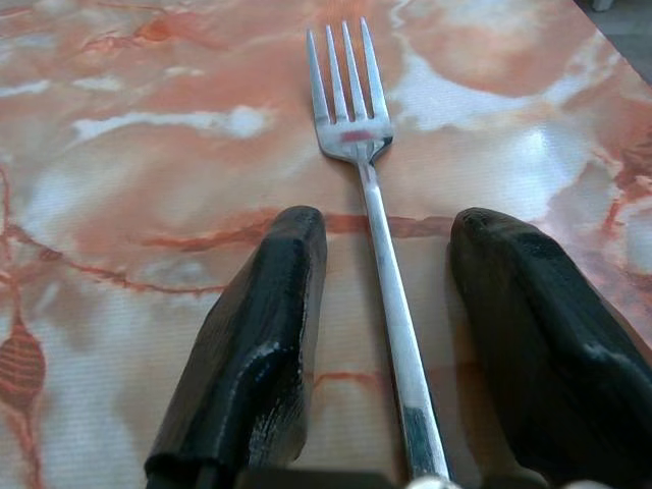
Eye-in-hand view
Q1. In three-dimensional space, how far apart are the fork at (369,203) and the spot at (513,75)?
A1. approximately 7.6 cm

Q2. In three-dimensional space, how far apart are the spot at (574,19) and the spot at (204,269)?
A2. approximately 16.6 cm

Q3. In three-dimensional space, how far apart are the spot at (137,433) and the spot at (381,467)?
A3. approximately 5.2 cm

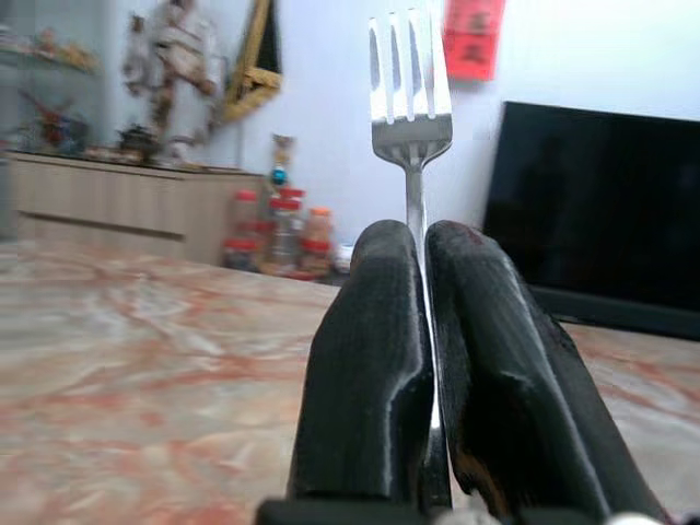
Q4. In three-dimensional space, how far apart are the spot at (303,502) and the fork at (412,131)?
A4. approximately 9.6 cm

Q5. In three-dimensional space, how far apart are the spot at (38,261) and the spot at (232,349)?
A5. approximately 57.0 cm

Q6. In three-dimensional space, how far apart are the spot at (152,462) and the spot at (24,382)?
A6. approximately 17.6 cm

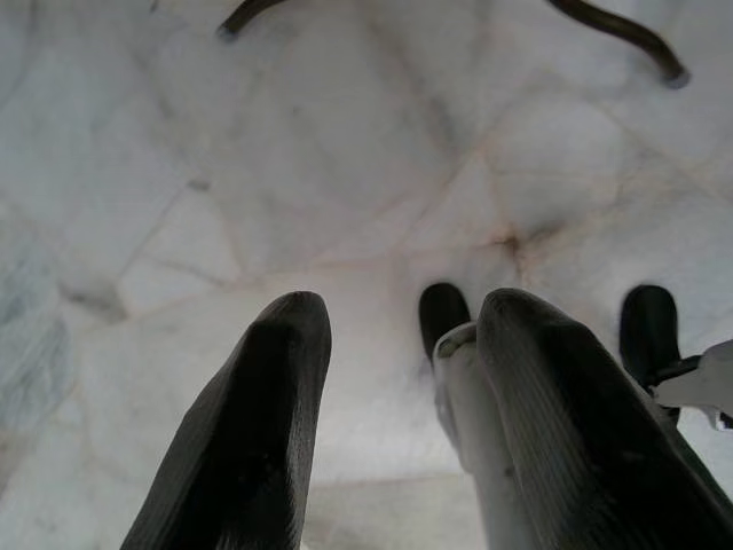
Q7. In three-dimensional space, how far apart are the spot at (110,30) and the spot at (483,80)?
A7. approximately 64.3 cm

Q8. In three-dimensional space, how far apart are the pale tiled floor at (286,171) and the spot at (360,261)?
A8. approximately 17.1 cm

Q9. In three-dimensional space, how far apart are the spot at (499,96) and the spot at (700,336)?
A9. approximately 42.3 cm

